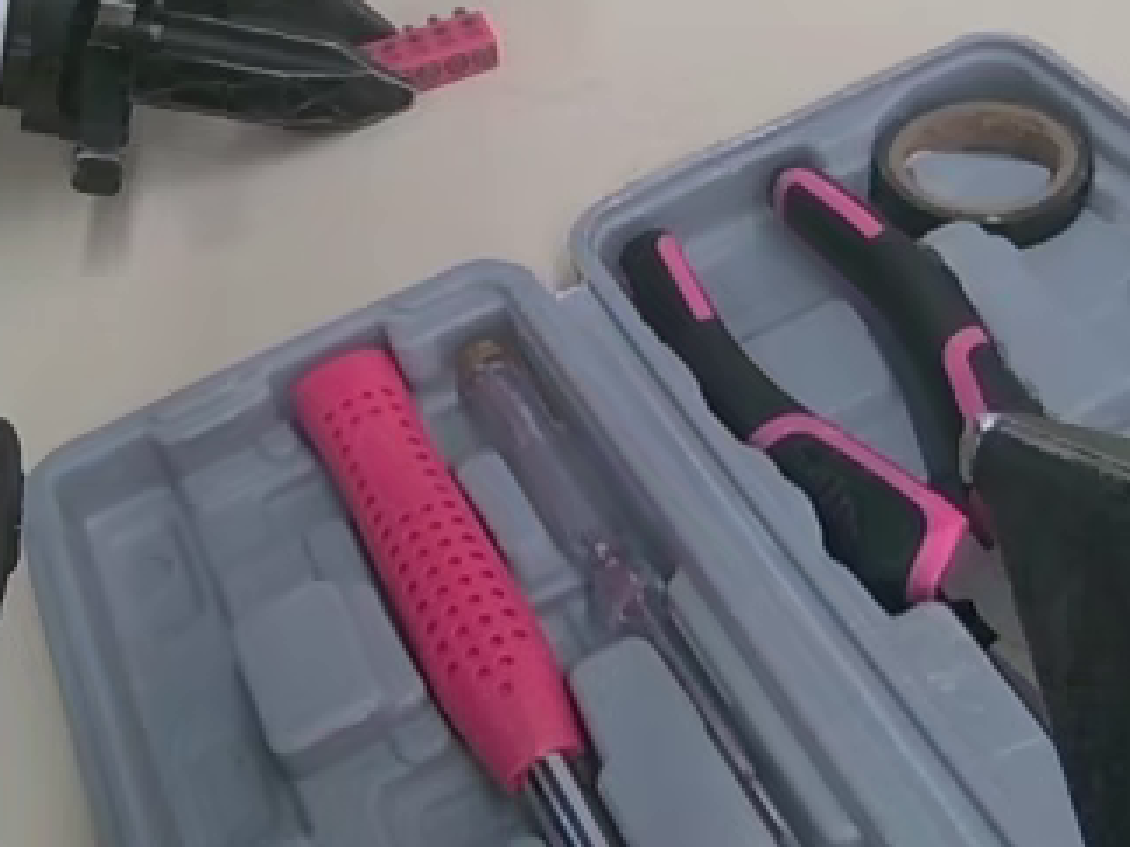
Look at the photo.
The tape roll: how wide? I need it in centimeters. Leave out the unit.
4.4
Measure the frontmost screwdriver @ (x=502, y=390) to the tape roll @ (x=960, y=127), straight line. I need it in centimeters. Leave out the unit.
12.5
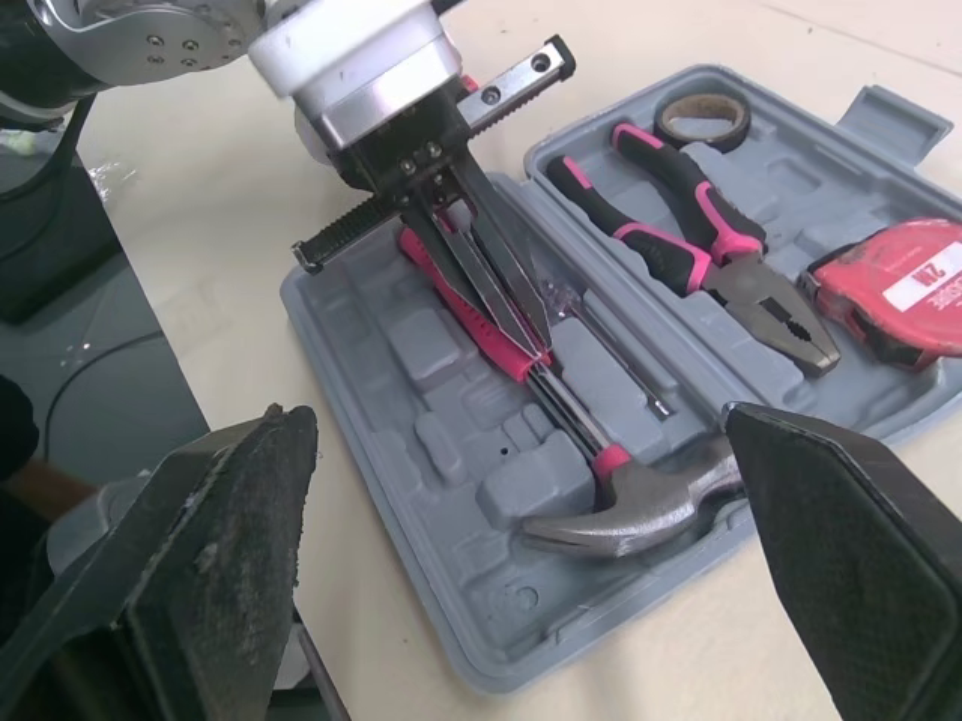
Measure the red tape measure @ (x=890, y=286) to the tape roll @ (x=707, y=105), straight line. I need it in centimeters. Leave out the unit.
14.1
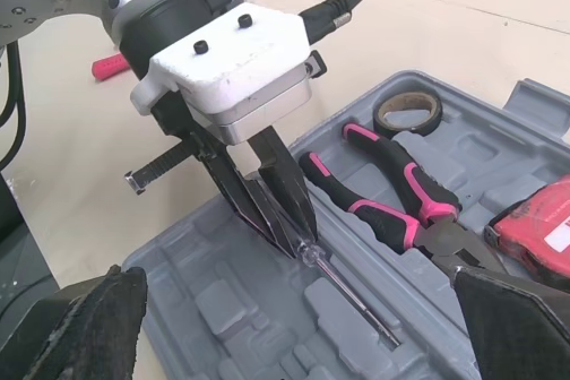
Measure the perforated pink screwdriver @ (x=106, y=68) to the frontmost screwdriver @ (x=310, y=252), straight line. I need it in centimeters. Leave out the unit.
34.6
